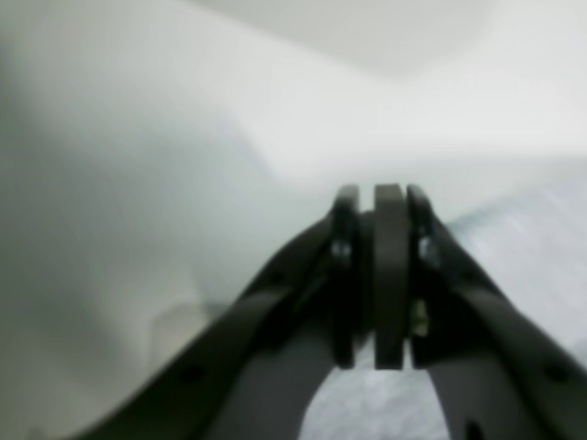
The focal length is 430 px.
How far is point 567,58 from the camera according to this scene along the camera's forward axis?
17.4 centimetres

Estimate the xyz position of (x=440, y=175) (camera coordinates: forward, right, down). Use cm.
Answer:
(18.6, 6.7, -2.0)

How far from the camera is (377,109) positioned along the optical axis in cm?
19.5

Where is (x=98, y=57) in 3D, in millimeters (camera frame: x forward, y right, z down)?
(234, -94, -81)

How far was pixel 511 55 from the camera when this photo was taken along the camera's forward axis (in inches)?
7.09

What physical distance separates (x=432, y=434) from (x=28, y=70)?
0.263 m

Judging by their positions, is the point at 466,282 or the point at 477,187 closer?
the point at 466,282

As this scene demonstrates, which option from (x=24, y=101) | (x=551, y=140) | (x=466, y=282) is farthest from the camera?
(x=24, y=101)

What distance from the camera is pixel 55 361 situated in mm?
226

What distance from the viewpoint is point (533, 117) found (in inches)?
6.97

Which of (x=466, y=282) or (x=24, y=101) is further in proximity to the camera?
(x=24, y=101)

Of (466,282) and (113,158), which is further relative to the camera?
(113,158)

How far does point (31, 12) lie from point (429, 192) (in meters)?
0.222

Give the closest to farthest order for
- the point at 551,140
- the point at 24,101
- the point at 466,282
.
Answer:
the point at 466,282
the point at 551,140
the point at 24,101

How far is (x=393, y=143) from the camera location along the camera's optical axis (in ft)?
0.630

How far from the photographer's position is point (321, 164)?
200 mm

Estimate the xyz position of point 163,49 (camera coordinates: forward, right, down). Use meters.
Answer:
(0.224, -0.061, -0.084)

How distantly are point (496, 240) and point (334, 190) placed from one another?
0.077 meters

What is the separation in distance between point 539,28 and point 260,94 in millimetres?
133

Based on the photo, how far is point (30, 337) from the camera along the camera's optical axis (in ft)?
0.757

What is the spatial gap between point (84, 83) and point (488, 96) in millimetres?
197

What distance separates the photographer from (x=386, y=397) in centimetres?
18.5

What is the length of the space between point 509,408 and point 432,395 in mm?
135
